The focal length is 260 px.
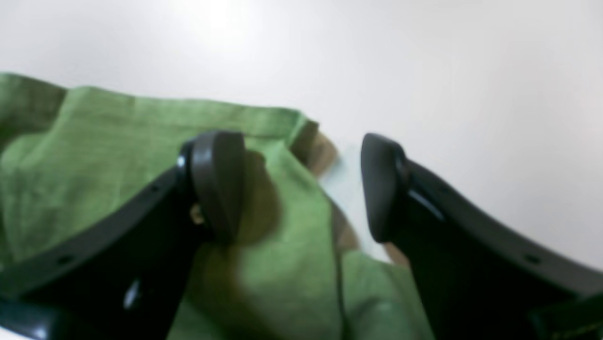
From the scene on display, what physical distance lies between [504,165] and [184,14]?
171mm

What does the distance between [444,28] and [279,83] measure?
81 millimetres

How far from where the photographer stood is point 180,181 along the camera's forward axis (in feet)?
0.265

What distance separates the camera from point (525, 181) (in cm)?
11.7

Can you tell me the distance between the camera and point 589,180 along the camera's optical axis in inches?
4.51

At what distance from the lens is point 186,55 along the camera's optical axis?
0.429 ft

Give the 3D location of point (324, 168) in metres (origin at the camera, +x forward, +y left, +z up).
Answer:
(0.125, -0.011, 0.001)

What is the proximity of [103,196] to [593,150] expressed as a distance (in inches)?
8.56

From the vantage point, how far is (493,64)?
0.385 feet

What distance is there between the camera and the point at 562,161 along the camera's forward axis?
0.379ft

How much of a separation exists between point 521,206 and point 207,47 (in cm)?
16.8

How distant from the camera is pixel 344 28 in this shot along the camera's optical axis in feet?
0.405

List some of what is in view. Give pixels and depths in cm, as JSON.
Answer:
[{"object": "t-shirt", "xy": [93, 155], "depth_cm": 11.2}]

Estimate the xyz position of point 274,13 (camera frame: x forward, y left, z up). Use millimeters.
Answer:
(126, 13, 76)

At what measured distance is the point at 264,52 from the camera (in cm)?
12.7
